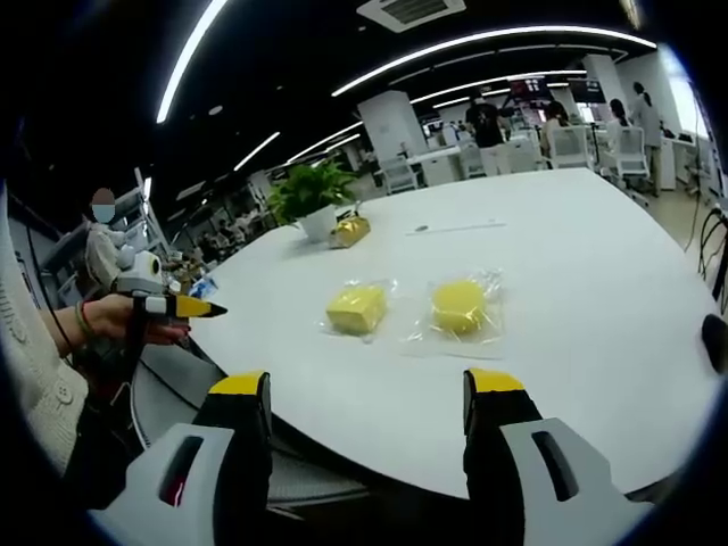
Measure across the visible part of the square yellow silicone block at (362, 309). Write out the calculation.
True size: about 10.2 cm
Endpoints: (327, 309), (386, 309)
Size in the image = 386 - 327 = 59 px
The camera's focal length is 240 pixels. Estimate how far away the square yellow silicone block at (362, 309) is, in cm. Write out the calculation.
Depth = focal length * true size / size in the image = 240 * 10.2 / 59 = 41.5 cm
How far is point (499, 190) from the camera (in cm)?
77.4
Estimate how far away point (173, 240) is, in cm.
429.3
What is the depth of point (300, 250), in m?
1.023
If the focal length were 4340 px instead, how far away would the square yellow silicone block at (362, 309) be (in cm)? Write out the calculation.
Depth = focal length * true size / size in the image = 4340 * 10.2 / 59 = 750.3 cm
